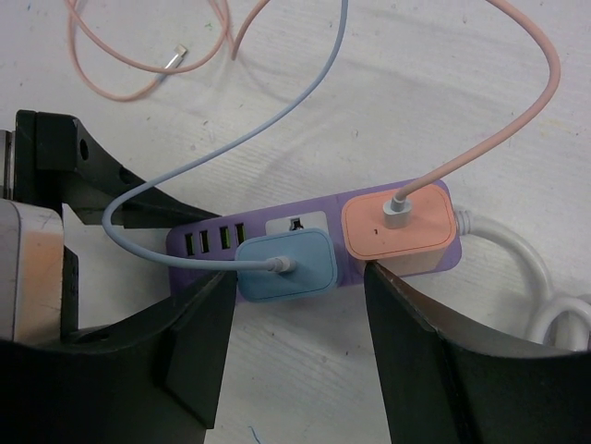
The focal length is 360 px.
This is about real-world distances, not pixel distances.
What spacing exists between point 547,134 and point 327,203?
5.16 inches

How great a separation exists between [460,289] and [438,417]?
147 millimetres

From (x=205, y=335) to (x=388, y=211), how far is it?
0.08 meters

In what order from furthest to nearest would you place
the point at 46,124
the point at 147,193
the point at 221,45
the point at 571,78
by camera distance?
the point at 221,45 → the point at 571,78 → the point at 147,193 → the point at 46,124

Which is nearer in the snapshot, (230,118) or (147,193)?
(147,193)

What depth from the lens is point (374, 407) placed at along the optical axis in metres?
0.21

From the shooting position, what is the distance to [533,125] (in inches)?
8.03

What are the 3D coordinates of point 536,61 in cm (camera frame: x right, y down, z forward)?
(13.5, -9.6, 20.7)

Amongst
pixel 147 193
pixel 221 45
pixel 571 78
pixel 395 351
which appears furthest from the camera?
pixel 221 45

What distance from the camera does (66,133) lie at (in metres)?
0.12

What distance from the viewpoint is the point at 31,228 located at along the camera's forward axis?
70mm

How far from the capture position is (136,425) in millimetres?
66

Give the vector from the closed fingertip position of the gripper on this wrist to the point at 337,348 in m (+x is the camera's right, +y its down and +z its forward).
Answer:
(0.022, 0.053, 0.064)

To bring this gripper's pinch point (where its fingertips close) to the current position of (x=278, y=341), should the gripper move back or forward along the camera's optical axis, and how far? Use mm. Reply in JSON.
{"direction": "forward", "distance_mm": 71}

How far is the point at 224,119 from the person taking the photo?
0.793ft

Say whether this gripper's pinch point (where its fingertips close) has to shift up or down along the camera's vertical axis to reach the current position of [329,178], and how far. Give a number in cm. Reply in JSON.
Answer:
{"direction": "up", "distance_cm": 4.8}

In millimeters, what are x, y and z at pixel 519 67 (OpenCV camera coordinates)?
(126, -93, 208)

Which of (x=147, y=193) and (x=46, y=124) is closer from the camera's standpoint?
(x=46, y=124)

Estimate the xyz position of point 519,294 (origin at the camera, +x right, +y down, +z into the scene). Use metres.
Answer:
(0.118, 0.036, 0.197)

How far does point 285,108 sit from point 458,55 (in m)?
0.11

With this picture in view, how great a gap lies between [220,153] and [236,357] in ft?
0.43

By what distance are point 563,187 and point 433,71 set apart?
0.324 ft

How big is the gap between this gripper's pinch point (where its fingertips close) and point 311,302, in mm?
75

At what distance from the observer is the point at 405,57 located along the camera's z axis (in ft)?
0.73

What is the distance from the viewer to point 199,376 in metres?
0.10

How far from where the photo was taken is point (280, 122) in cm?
23.4

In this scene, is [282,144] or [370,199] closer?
[370,199]
